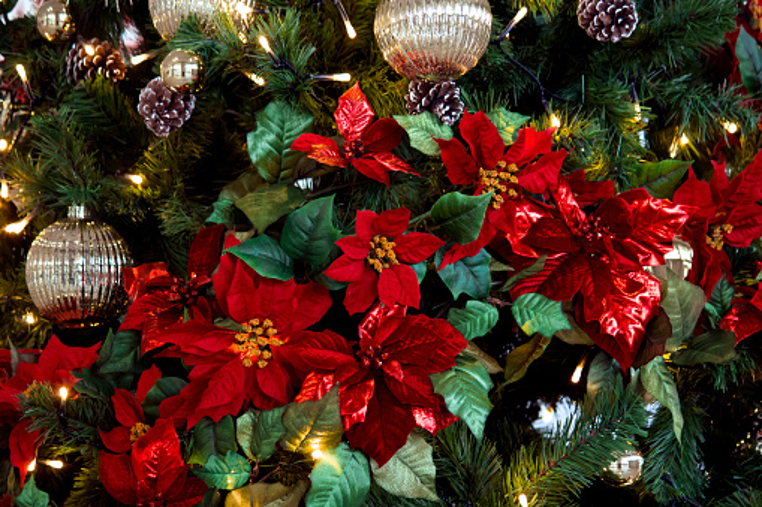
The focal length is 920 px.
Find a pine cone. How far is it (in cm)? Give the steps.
Location: (95, 62)
Opposite edges: (66, 60), (126, 66)
Size in pixels = sqrt((126 - 66)^2 + (66 - 60)^2) = 60 px
Physical size: about 5.7 cm
Depth = focal length * physical size / size in pixels = 920 * 5.7 / 60 = 87.4 cm
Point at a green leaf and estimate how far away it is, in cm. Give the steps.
Location: (663, 391)
Opposite edges: (650, 362), (681, 434)
Size in pixels = sqrt((681 - 650)^2 + (434 - 362)^2) = 78 px
Physical size: about 5.9 cm
Depth = focal length * physical size / size in pixels = 920 * 5.9 / 78 = 69.6 cm
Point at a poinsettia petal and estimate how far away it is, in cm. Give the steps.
Location: (482, 139)
Opposite edges: (466, 111), (494, 166)
Size in pixels = sqrt((494 - 466)^2 + (166 - 111)^2) = 62 px
Physical size: about 4.5 cm
Depth = focal length * physical size / size in pixels = 920 * 4.5 / 62 = 66.8 cm
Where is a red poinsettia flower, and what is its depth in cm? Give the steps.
Location: (604, 262)
Opposite edges: (566, 178), (625, 368)
Size in pixels = sqrt((625 - 566)^2 + (368 - 178)^2) = 199 px
Physical size: about 14.7 cm
Depth = focal length * physical size / size in pixels = 920 * 14.7 / 199 = 68.0 cm
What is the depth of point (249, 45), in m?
0.678
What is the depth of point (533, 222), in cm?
67.7
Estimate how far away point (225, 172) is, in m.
0.827
